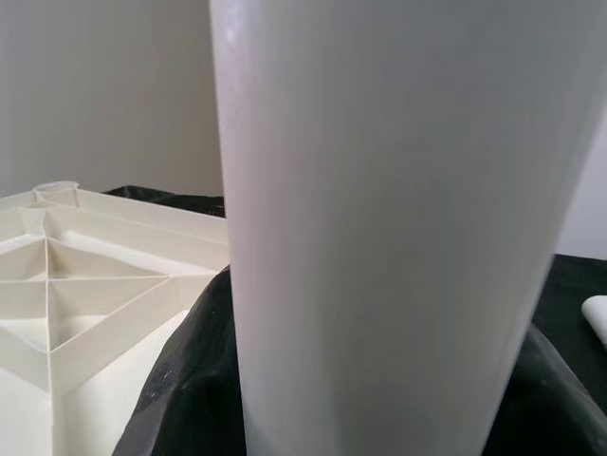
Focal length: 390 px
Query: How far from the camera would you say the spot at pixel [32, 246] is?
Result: In this image, the depth of the spot at pixel [32, 246] is roughly 333 mm.
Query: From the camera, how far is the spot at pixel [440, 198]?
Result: The distance from the camera to the spot at pixel [440, 198] is 46 mm.
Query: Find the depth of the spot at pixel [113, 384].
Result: Relative to the camera, the spot at pixel [113, 384] sits at a depth of 215 mm.
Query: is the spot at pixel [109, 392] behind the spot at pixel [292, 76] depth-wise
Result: Yes
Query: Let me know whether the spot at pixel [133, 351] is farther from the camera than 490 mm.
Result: No
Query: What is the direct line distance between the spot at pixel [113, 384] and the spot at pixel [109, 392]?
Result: The estimated distance from the spot at pixel [109, 392] to the spot at pixel [113, 384] is 6 mm.
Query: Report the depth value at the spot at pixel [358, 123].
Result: Relative to the camera, the spot at pixel [358, 123] sits at a depth of 43 mm.
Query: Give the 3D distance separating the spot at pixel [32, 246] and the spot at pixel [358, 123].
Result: The distance of the spot at pixel [32, 246] from the spot at pixel [358, 123] is about 380 mm.
